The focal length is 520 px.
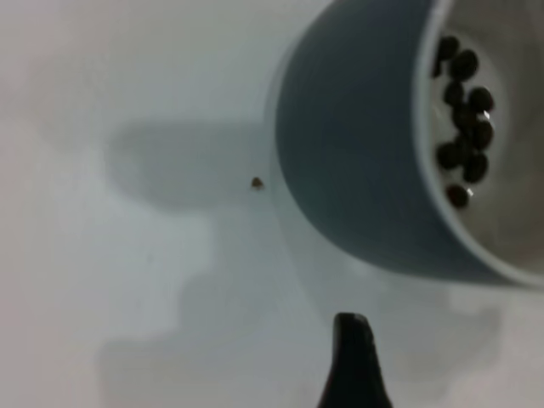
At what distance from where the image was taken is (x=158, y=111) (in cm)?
17.8

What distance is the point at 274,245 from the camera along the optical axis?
0.194m

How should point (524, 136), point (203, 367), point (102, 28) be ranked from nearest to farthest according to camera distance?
point (102, 28) → point (203, 367) → point (524, 136)

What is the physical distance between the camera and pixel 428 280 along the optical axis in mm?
211

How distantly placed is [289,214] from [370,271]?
41 mm

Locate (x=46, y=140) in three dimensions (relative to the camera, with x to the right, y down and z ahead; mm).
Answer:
(-72, -22, 171)

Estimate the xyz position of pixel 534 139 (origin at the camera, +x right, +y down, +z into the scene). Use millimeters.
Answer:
(108, -28, 211)

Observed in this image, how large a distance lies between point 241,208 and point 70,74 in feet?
0.238

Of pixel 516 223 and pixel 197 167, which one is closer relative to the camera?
pixel 197 167

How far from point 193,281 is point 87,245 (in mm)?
39

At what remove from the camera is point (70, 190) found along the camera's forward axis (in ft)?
0.573

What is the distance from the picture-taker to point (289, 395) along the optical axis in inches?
7.92

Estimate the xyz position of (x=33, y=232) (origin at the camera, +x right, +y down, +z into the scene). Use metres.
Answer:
(-0.078, 0.008, 0.173)

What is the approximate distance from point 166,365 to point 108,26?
119 mm

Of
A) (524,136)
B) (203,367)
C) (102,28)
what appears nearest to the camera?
(102,28)

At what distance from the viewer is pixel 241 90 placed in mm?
184

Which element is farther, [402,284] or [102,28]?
[402,284]

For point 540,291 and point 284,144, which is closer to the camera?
point 284,144

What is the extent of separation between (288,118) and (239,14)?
0.040 meters

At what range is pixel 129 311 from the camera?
18.4 cm

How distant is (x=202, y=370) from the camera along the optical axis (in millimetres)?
192

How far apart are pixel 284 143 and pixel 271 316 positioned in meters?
0.066

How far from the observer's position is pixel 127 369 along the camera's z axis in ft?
0.609
